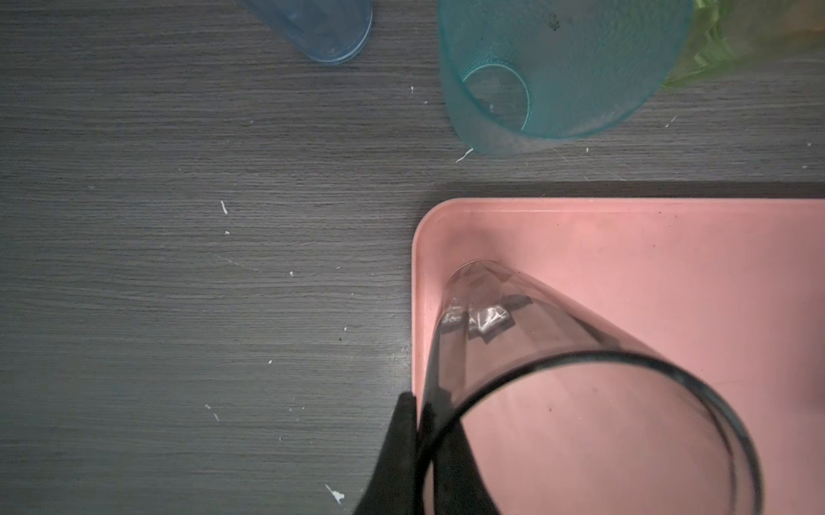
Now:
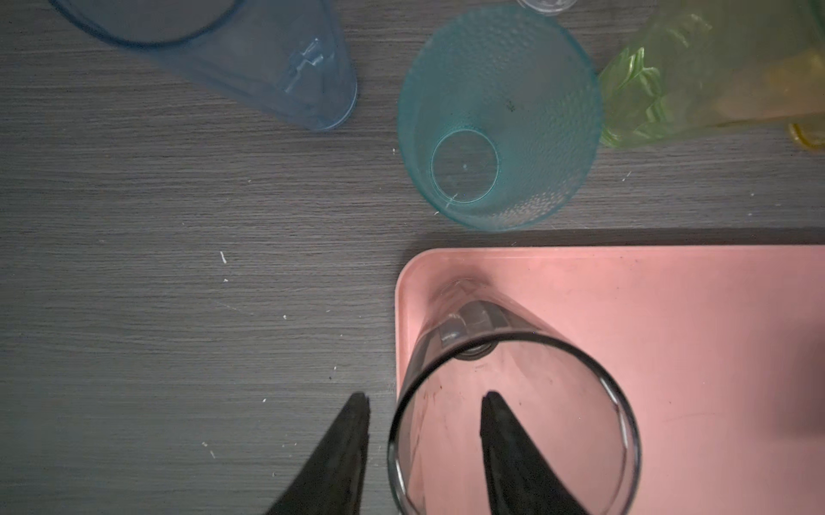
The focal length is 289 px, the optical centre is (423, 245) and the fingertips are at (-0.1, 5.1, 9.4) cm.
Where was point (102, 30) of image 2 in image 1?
out of view
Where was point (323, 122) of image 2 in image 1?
[337, 50]
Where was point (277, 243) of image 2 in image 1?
[282, 192]
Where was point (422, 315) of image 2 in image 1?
[440, 275]
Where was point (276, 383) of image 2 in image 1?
[282, 344]
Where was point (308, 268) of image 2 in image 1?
[316, 221]
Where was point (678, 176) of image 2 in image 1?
[728, 122]
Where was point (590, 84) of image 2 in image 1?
out of view
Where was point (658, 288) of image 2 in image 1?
[698, 247]
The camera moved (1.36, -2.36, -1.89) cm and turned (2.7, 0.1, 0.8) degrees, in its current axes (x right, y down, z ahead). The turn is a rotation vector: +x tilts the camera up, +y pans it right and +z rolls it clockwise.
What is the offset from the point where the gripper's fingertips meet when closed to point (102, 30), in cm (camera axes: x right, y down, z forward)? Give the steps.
In image 1: out of view, so can't triangulate
Depth ≈ 8.9 cm
Right of the camera ≈ -10.0 cm
Down from the camera ≈ -6.2 cm
Offset = (right, down, depth) - fingertips = (-10.0, -6.2, 8.9) - (-0.1, 5.1, 9.4) = (-9.9, -11.3, -0.5) cm
If I closed now, would that point be between the fingertips? no
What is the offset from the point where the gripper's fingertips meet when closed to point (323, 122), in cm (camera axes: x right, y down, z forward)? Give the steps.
In image 1: (337, 50)
Lens distortion: small
With the camera's turn undone = (337, 50) rotated by (-2.7, -0.1, -0.8) degrees = (336, 70)
Parallax in y = 70 - 122 = -52 px
Pixels from centre = 70 - 245 = -175 px
Depth = (focal length × move down - pixels from centre × move ahead) / parallax = (289 × (-2.36) - (-175) × (-1.89)) / (-52) = (-682.04 - 330.75) / (-52) = -1012.79 / (-52) = 19.5 cm
Right of the camera ≈ -6.7 cm
Down from the camera ≈ -7.8 cm
Offset = (right, down, depth) - fingertips = (-6.7, -7.8, 19.5) - (-0.1, 5.1, 9.4) = (-6.6, -12.9, 10.1) cm
If I closed now, would that point be between the fingertips? no
